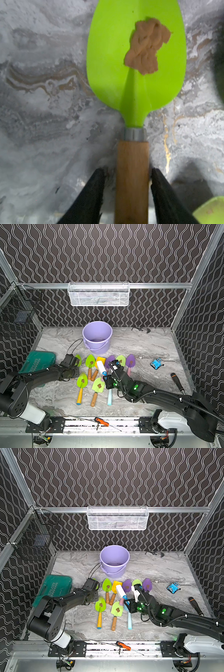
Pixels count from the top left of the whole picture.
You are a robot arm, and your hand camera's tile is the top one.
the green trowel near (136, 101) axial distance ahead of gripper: 1.8 centimetres
